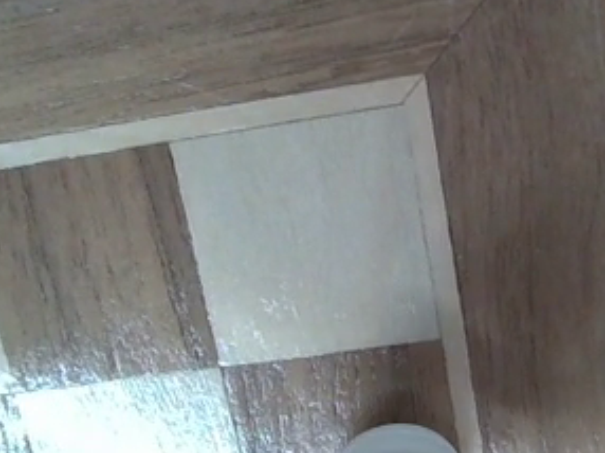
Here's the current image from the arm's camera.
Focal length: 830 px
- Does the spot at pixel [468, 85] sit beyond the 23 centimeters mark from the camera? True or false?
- false
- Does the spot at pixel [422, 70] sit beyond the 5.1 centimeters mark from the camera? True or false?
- true
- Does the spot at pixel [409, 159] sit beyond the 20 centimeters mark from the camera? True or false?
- false
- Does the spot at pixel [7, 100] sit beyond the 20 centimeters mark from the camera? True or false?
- false
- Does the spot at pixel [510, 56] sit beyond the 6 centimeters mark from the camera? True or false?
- true
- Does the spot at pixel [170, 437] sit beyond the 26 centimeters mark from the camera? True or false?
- false
